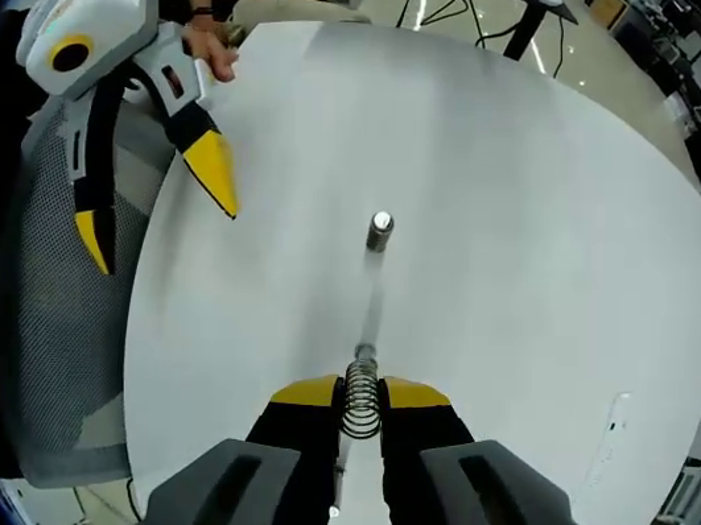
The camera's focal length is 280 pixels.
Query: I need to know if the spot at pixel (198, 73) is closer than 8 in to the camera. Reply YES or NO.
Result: YES
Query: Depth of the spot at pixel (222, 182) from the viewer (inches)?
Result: 5.2 in
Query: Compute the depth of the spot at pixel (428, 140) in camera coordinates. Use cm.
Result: 24.9 cm
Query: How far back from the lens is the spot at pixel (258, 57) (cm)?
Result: 28.0 cm
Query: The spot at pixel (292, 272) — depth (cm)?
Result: 22.7 cm
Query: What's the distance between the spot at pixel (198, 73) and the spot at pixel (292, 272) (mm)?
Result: 165 mm
